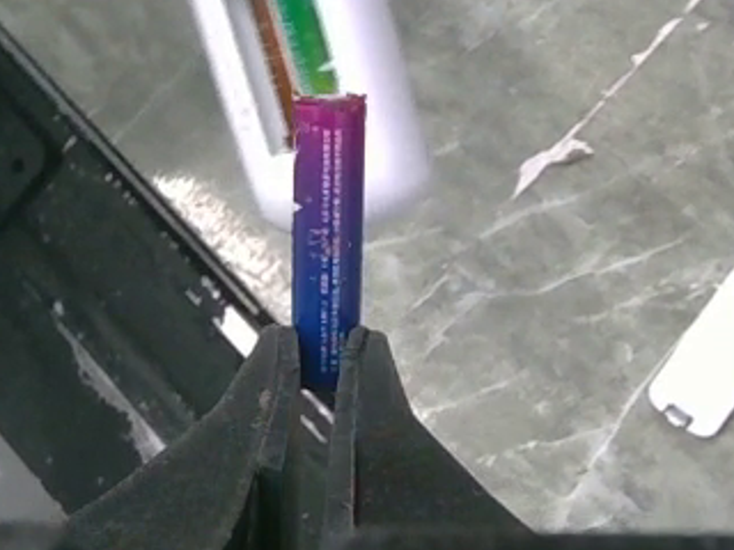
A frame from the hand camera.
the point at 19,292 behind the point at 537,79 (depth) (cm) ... 6.4
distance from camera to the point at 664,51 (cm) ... 36.0
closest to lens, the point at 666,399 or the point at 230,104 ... point at 230,104
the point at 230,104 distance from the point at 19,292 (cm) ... 24.1
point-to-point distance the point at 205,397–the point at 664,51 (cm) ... 22.6
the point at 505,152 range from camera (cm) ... 37.8
